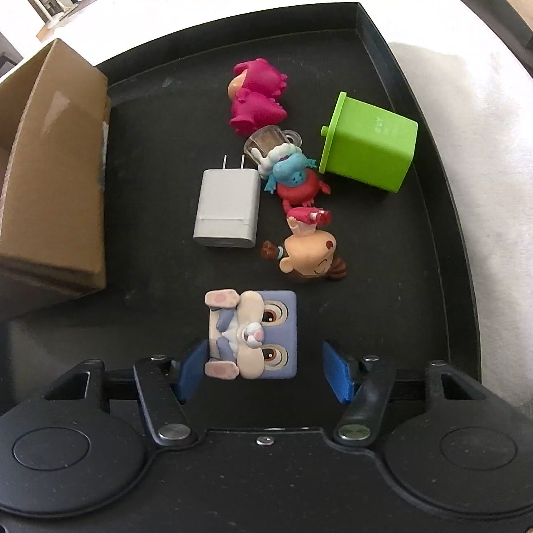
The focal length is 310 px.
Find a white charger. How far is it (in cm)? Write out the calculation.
Location: (228, 202)
Endpoints: (198, 198), (258, 204)
Size in the image = sqrt((258 - 198)**2 + (204 - 198)**2) = 60 px
Real size ~ 3.7 cm
Depth = focal length * real size / size in the image = 310 * 3.7 / 60 = 19.1 cm
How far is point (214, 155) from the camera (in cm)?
20.6
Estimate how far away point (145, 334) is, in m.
0.18
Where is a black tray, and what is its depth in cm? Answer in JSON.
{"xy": [404, 304], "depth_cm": 16.0}
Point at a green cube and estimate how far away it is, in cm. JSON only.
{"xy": [370, 141], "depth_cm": 14.4}
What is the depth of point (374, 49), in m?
0.19
